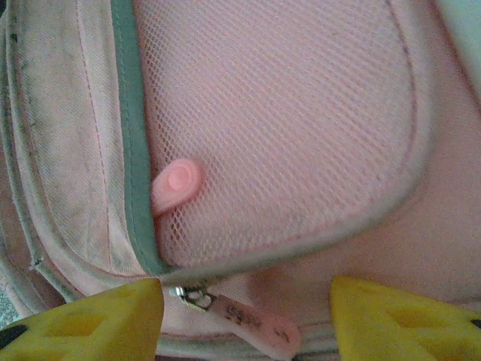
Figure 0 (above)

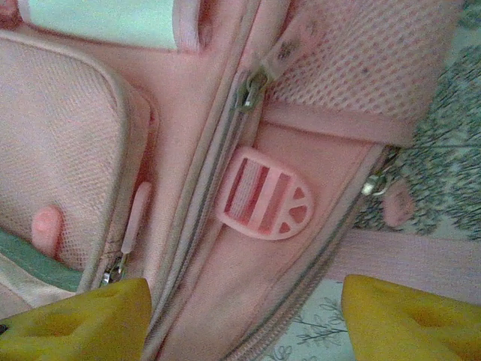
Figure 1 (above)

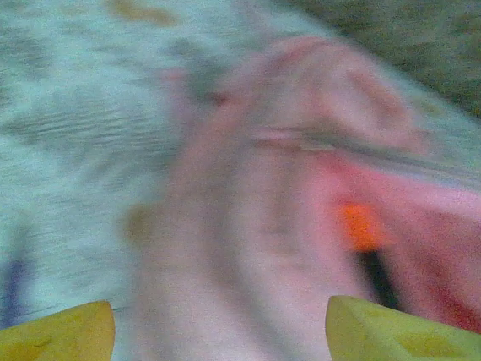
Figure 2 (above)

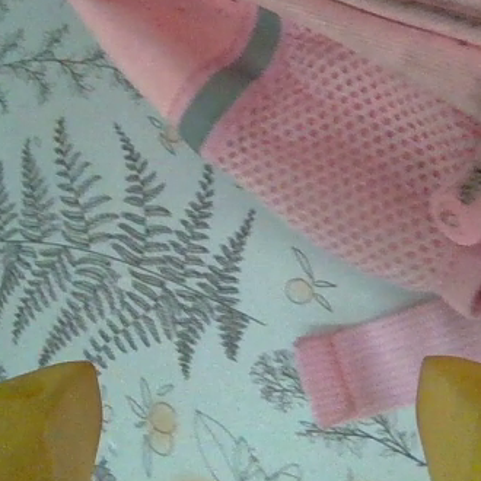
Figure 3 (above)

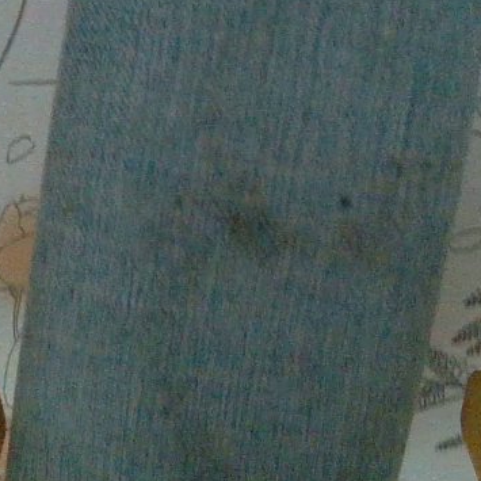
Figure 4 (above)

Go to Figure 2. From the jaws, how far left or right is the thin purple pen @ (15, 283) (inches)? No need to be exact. left 6in
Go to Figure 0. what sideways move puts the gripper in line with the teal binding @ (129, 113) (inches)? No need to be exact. left 2in
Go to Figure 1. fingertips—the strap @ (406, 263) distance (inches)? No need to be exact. 3in
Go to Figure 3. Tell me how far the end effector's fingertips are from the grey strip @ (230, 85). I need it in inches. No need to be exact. 3in
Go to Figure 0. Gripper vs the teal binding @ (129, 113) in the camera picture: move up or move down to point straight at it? up
